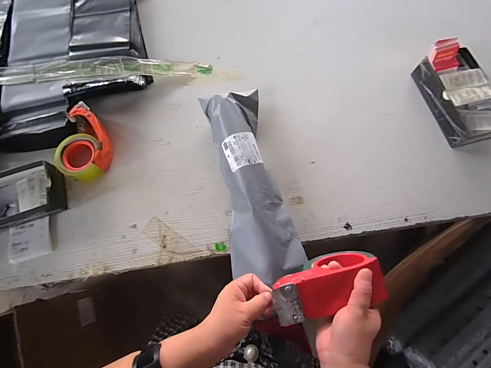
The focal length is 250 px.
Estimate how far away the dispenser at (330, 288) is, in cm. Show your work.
Edge pixels: (272, 299), (382, 273)
Physical size ≈ 17.0 cm
Apparent size = sqrt((382 - 272)^2 + (299 - 273)^2) = 113 px
Distance from the camera = focal length * physical size / apparent size = 250 * 17.0 / 113 = 37.6 cm
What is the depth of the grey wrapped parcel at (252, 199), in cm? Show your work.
Edge pixels: (234, 92), (270, 286)
Physical size ≈ 40.6 cm
Apparent size = sqrt((270 - 234)^2 + (286 - 92)^2) = 197 px
Distance from the camera = focal length * physical size / apparent size = 250 * 40.6 / 197 = 51.5 cm
